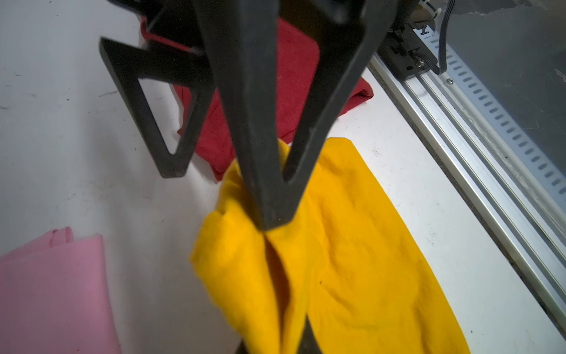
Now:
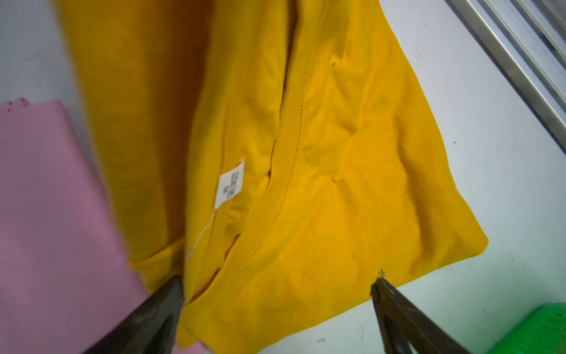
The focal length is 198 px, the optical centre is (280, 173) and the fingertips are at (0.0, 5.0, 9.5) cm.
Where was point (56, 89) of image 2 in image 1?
[101, 219]
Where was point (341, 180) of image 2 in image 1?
out of view
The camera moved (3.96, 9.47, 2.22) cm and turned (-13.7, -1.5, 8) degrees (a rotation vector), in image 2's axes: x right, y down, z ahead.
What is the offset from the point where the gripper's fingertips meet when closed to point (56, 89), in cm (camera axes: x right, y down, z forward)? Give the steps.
In image 1: (101, 219)
Lens distortion: small
Corrected for the turn = (101, 219) rotated by (13.7, 1.5, -8) degrees = (121, 193)
Shift in y = 193 - 89 = 104 px
Pixels from centre = 193 - 173 = 20 px
Depth = (focal length * move down - pixels from centre * move ahead) / shift = (198 * 9.47 - 20 * 2.22) / 104 = (1875.06 - 44.4) / 104 = 1830.66 / 104 = 17.6 cm
Right of the camera ≈ -20.0 cm
Down from the camera ≈ -7.1 cm
From the fingertips = (right, down, depth) - fingertips = (-20.0, -7.1, 17.6) - (0.0, 5.0, 9.5) = (-20.0, -12.1, 8.1) cm
Would closing now pinch that exact spot? no
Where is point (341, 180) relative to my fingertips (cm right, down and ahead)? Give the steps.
In image 1: out of view, so can't triangulate
Estimated depth ≈ 16.6 cm
Right of the camera = (x - centre x) * depth / focal length = (341 - 280) * 16.6 / 198 = 5.1 cm
Down from the camera = (y - centre y) * depth / focal length = (180 - 173) * 16.6 / 198 = 0.6 cm
From the fingertips = (right, down, depth) - fingertips = (5.1, 0.6, 16.6) - (0.0, 5.0, 9.5) = (5.1, -4.4, 7.1) cm
Would closing now pinch that exact spot? no
